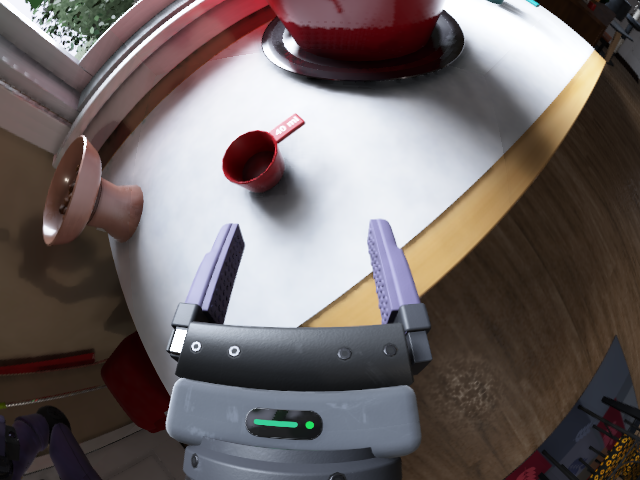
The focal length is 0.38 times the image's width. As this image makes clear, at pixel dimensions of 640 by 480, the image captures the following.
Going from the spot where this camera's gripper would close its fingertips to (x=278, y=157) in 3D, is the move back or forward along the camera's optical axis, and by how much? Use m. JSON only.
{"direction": "forward", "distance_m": 0.055}

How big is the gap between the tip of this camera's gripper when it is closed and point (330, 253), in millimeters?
61

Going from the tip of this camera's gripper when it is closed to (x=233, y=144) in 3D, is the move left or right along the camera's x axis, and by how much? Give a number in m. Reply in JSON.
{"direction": "left", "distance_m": 0.067}

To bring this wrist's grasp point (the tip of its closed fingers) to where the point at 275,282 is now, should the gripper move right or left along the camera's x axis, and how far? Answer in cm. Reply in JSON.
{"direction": "left", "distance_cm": 2.7}

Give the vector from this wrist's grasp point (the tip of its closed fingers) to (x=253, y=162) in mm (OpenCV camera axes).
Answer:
(-54, -69, 84)

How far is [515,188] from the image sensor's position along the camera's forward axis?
6.52 inches

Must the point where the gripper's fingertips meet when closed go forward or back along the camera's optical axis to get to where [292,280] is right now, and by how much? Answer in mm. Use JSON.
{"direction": "forward", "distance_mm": 58}

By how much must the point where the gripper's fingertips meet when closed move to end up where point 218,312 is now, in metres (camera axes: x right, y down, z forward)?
(-0.034, 0.035, -0.036)

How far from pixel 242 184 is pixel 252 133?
1.93 inches

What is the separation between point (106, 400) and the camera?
79.0cm

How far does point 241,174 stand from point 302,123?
0.245ft

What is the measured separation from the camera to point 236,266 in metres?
0.120

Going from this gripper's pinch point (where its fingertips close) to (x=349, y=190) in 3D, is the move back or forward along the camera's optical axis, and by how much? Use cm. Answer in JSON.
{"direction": "forward", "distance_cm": 6.3}

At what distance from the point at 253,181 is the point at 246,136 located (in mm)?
49

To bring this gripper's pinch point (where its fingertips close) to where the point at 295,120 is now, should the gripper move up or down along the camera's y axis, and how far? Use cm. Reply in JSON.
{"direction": "up", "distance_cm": 9.4}

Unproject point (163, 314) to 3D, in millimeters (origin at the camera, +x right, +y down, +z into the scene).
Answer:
(-163, 77, 208)

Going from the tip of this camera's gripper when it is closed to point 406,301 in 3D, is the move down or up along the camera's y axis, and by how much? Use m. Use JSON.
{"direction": "down", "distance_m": 0.027}

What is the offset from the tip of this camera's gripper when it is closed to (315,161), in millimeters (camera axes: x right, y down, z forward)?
(5, -64, 74)

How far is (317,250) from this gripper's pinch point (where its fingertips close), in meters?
0.061

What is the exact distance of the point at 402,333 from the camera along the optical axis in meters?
0.065
